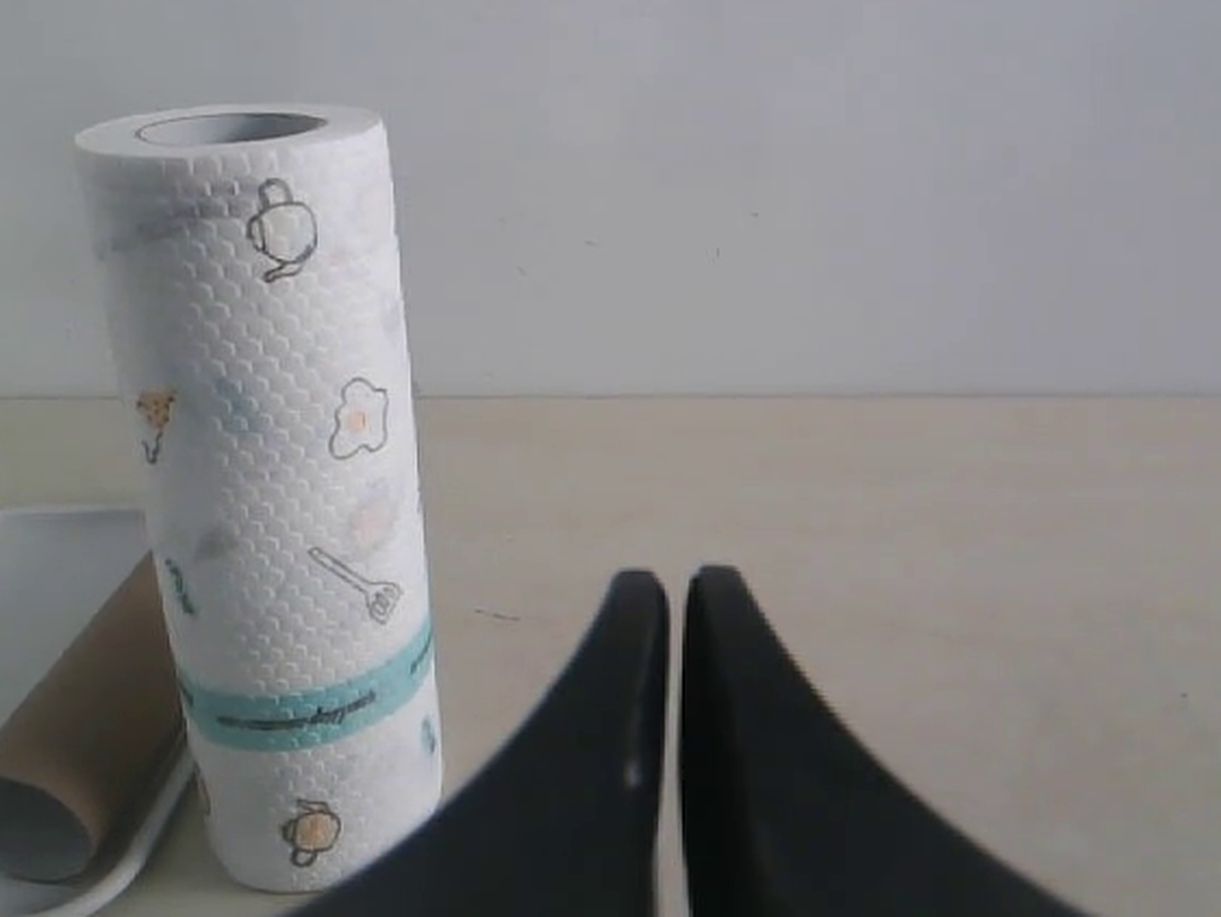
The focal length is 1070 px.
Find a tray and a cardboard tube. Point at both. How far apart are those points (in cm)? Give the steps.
Tray: at (64, 557), depth: about 55.0 cm
Cardboard tube: at (83, 750), depth: about 37.1 cm
Offset across the image: about 11.5 cm
Depth offset = 55.0 - 37.1 = 17.9 cm
Distance = sqrt(offset across the image^2 + depth offset^2) = sqrt(11.5^2 + 17.9^2) = 21.3 cm
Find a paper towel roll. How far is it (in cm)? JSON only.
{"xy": [242, 220], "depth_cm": 28.0}
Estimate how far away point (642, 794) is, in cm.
7.5
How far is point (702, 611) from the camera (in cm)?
10.6
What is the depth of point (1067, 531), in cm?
56.3
